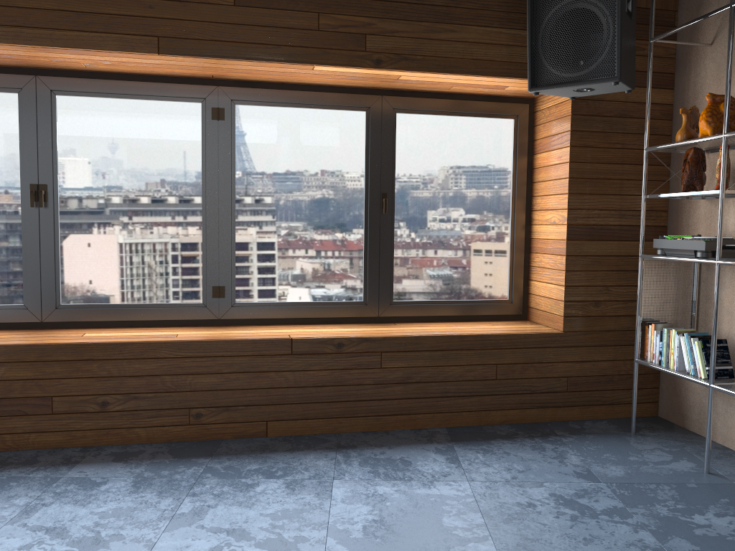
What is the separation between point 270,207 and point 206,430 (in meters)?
1.31

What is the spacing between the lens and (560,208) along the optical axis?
372 centimetres

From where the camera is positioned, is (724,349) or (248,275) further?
(248,275)

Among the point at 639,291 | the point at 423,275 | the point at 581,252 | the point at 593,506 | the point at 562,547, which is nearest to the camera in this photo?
the point at 562,547

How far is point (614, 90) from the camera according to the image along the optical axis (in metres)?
3.26

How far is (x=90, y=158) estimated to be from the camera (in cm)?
354

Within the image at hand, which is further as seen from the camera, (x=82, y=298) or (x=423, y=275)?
(x=423, y=275)

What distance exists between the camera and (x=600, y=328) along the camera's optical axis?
148 inches

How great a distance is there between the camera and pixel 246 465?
2980 millimetres

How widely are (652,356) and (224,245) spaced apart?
96.8 inches

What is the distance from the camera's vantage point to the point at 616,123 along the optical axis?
144 inches

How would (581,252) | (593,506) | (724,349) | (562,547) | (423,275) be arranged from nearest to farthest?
(562,547) < (593,506) < (724,349) < (581,252) < (423,275)

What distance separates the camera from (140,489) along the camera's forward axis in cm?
270

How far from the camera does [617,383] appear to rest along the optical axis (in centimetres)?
380

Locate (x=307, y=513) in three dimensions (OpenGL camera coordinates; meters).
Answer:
(-0.24, -0.94, -2.50)

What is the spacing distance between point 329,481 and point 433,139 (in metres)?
2.16

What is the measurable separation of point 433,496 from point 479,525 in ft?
0.96

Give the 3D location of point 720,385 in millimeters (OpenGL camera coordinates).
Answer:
(1620, -512, -2923)

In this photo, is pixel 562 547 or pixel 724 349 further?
pixel 724 349

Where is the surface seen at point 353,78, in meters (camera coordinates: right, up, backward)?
(-0.08, 1.10, -3.57)

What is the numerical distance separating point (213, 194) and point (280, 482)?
1.71m

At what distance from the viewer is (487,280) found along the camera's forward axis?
13.4 ft

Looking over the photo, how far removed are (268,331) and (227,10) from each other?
169 cm
